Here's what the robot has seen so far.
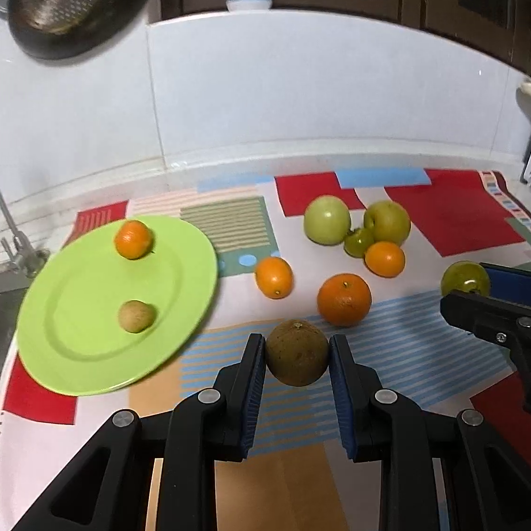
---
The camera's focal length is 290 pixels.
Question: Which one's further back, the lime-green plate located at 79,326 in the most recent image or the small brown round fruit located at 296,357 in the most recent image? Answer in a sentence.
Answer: The lime-green plate sits farther back.

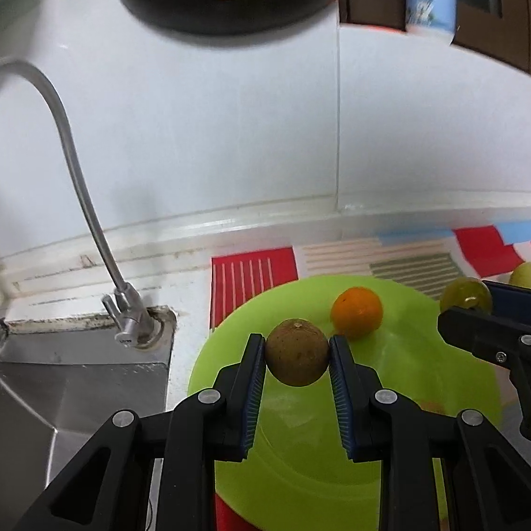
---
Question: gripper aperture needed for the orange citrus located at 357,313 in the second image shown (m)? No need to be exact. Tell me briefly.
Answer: Around 0.04 meters across.

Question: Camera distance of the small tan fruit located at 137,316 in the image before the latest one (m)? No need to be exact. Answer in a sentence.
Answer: I'd say 0.19 meters.

